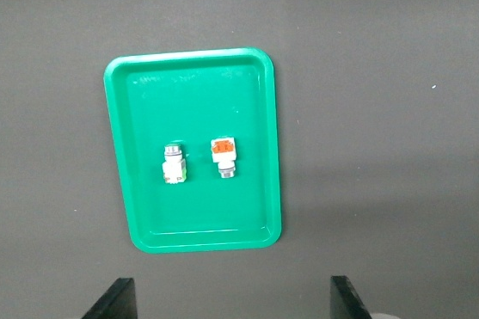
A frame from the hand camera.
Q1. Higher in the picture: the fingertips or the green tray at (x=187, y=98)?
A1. the green tray at (x=187, y=98)

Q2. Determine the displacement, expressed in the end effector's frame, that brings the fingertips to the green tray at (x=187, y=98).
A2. 4.1 in left, then 5.9 in up, then 15.7 in forward

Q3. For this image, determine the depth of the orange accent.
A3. approx. 21.2 in

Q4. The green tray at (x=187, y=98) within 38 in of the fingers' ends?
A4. yes

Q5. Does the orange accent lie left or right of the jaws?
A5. left

